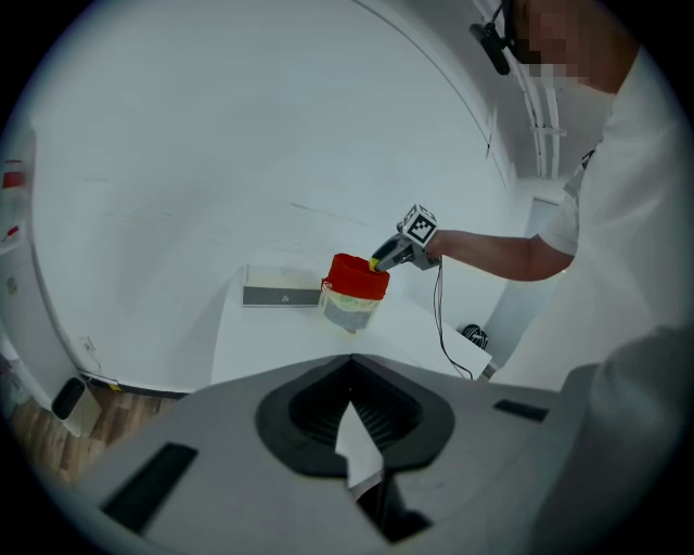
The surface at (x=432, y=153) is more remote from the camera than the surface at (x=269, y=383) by 61.2 centimetres.
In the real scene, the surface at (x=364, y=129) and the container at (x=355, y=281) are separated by 58.4 centimetres, point to point.
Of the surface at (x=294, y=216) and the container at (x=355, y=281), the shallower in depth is the container at (x=355, y=281).
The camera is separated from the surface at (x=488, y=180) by 106.8 centimetres.
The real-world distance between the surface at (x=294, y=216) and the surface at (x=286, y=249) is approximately 11.9 centimetres.
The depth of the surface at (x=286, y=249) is 54.7 centimetres.
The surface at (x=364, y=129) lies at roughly 49.7 centimetres from the camera.
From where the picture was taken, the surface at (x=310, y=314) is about 48.2 centimetres away.
